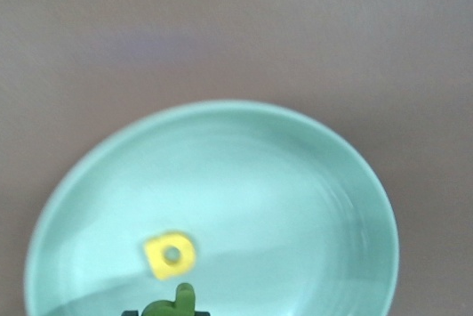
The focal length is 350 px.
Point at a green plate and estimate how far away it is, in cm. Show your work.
Location: (282, 210)
Edge pixels: (36, 225), (397, 252)
Apparent size = √((397 − 36)² + (252 − 225)²) = 362 px
Actual size ≈ 18.7 cm
Depth = focal length × actual size / apparent size = 350 × 18.7 / 362 = 18.1 cm
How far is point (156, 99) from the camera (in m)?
0.17
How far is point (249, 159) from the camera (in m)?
0.18
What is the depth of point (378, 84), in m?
0.18
